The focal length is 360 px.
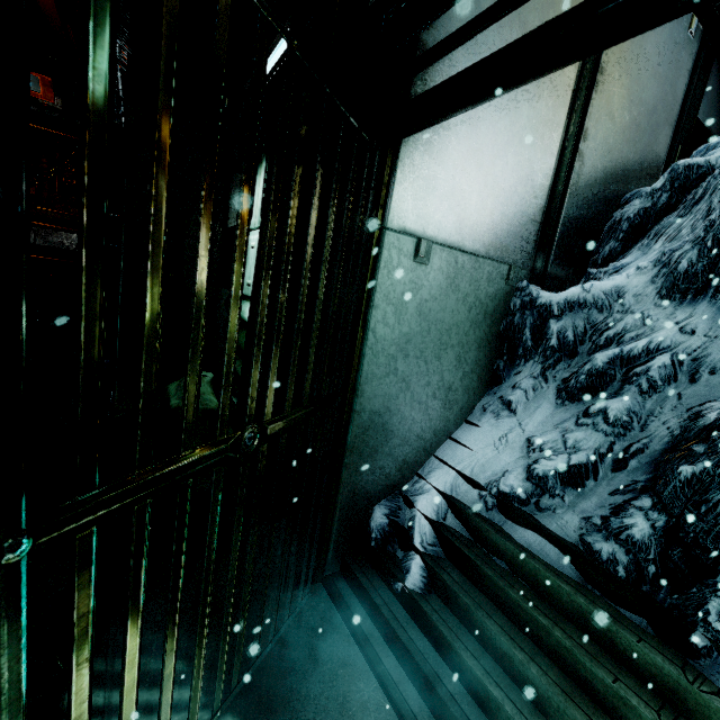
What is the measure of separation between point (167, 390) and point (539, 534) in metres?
3.70

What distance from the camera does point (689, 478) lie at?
5.40ft

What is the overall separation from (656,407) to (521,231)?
163cm

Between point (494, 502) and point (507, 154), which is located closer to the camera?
point (494, 502)

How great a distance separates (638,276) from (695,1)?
2128 mm

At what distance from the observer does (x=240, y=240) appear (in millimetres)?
1199

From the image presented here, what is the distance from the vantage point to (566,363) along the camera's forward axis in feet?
8.88

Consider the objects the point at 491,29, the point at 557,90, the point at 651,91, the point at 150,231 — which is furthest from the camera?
the point at 651,91

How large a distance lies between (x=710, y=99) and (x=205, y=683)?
274 inches

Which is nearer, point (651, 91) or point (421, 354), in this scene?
point (421, 354)

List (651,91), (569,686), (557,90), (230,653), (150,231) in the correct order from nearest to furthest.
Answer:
(150,231) → (569,686) → (230,653) → (557,90) → (651,91)

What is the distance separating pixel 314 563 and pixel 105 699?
1281mm

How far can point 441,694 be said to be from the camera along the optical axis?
1.88m

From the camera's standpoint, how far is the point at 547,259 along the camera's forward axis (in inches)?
126

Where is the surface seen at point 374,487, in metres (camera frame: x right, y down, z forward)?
(0.11, 0.99, 2.79)

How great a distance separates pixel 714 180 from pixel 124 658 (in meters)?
4.04

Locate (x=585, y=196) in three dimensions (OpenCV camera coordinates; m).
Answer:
(2.05, -1.49, 3.27)

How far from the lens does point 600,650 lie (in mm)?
1778

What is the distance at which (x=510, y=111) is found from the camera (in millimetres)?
2588

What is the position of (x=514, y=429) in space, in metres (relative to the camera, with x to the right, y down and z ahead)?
(1.19, 0.53, 2.76)

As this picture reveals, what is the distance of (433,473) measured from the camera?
291 cm

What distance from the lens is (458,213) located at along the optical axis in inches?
101
